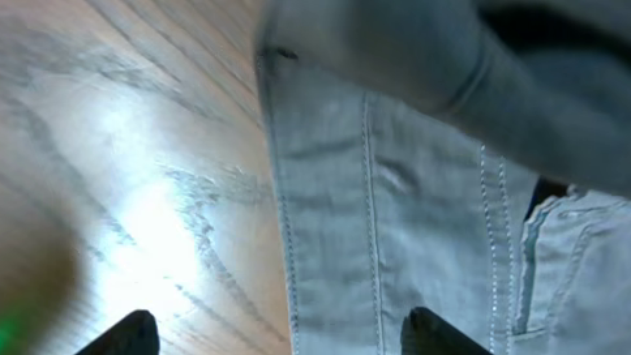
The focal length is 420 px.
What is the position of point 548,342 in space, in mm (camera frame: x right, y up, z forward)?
(120, -86, 228)

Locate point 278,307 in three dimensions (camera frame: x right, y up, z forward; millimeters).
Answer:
(-18, -62, 203)

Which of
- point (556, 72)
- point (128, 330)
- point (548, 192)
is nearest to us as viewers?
point (128, 330)

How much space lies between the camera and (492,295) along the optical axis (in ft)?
0.69

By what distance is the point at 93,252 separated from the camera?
0.18 meters

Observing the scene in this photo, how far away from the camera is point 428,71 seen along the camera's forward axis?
0.17 meters

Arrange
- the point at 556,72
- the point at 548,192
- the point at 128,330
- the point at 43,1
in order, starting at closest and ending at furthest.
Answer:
the point at 128,330
the point at 43,1
the point at 556,72
the point at 548,192

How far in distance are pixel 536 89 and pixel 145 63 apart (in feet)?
0.51

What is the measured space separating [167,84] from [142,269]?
0.09m

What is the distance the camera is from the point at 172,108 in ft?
0.53

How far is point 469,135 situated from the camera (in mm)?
182

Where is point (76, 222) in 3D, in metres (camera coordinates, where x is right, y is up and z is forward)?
(-0.103, -0.019, 0.173)

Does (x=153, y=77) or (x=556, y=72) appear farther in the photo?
(x=556, y=72)

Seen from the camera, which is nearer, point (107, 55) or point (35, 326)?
point (107, 55)

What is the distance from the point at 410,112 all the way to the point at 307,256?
0.08 meters

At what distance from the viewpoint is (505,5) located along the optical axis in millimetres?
165

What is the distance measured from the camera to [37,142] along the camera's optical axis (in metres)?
0.16

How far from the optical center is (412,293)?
20.6 cm

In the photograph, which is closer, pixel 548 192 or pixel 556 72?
pixel 556 72

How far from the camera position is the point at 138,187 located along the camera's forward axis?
172 mm

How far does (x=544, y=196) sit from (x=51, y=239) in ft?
0.72

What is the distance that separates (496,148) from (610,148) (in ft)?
0.16

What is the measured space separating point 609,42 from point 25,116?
9.07 inches
